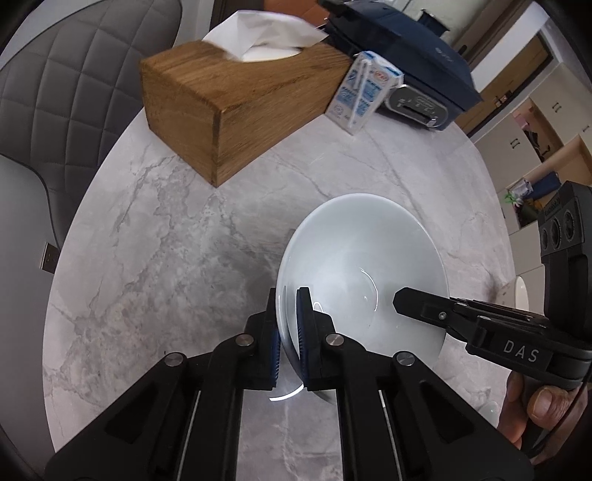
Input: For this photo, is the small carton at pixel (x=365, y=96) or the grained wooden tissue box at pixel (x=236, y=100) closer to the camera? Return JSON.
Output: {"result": "grained wooden tissue box"}
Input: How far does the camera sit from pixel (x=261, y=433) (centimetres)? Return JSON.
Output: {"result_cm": 14.0}
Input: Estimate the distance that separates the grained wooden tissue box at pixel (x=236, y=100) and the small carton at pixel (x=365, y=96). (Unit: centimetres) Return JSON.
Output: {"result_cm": 18.3}
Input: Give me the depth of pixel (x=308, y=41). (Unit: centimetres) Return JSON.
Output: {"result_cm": 16.0}
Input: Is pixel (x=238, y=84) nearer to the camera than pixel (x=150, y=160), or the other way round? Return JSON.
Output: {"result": "pixel (x=238, y=84)"}
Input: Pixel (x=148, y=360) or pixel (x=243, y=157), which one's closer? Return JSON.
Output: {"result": "pixel (x=148, y=360)"}
